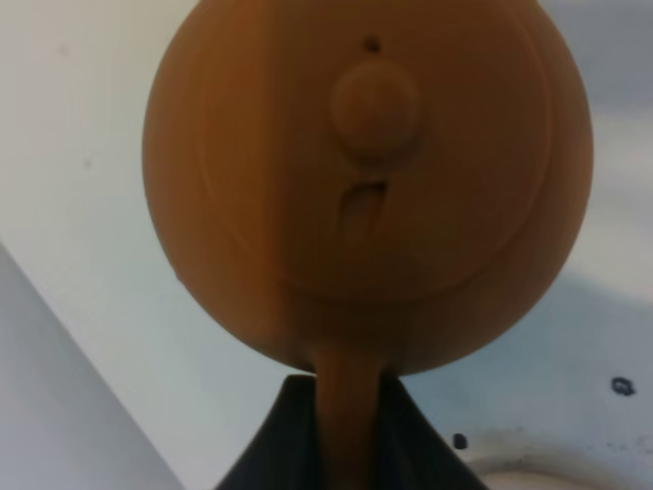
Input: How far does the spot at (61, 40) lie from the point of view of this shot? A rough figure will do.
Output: Its depth is about 26cm.
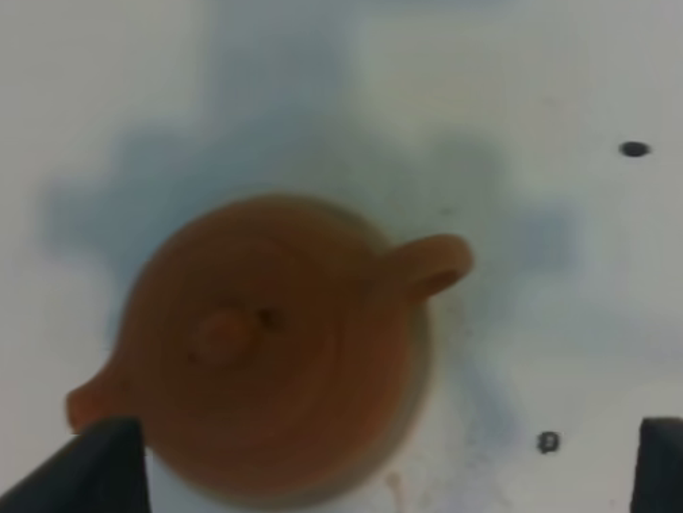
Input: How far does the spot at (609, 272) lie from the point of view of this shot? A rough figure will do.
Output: Its depth is about 27cm.
